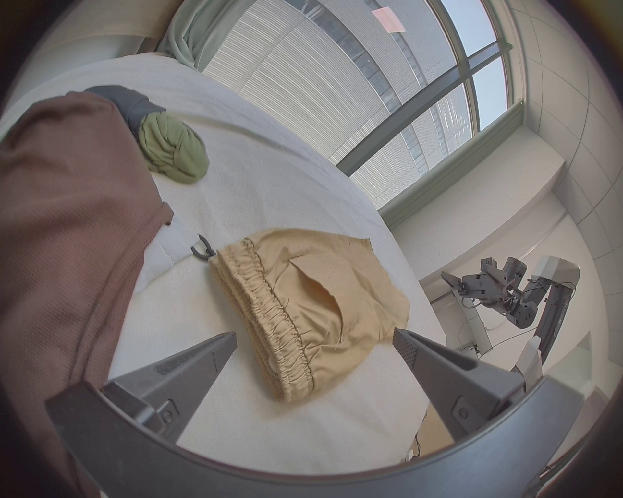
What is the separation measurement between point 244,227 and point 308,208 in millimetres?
202

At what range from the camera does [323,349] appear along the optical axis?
144 mm

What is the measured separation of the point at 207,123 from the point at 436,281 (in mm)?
2807

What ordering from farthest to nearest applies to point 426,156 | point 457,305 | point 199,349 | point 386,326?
point 457,305 → point 426,156 → point 386,326 → point 199,349

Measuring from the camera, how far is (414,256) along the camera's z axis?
183.9 centimetres

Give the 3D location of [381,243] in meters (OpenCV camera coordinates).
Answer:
(0.334, -0.028, 0.759)

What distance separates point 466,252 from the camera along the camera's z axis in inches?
58.29

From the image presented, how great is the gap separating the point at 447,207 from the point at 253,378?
7.695 feet

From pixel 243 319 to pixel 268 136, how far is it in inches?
22.82

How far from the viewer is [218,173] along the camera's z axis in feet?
0.774

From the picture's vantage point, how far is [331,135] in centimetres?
120.2

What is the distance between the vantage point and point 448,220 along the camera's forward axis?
1621 mm

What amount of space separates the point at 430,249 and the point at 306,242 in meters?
2.036

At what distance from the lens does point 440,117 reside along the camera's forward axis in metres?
1.110

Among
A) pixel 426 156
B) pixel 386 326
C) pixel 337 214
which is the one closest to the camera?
pixel 386 326

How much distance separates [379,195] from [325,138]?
3.183ft

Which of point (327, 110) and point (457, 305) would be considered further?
point (457, 305)

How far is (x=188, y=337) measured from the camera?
4.18 inches

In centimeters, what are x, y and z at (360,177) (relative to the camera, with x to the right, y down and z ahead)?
(49.2, -71.2, 156.6)

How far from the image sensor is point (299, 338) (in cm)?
13.3

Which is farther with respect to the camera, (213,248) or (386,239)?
(386,239)

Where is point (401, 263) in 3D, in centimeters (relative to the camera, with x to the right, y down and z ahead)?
(50.4, 8.1, 86.8)

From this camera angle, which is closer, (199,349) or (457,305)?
(199,349)
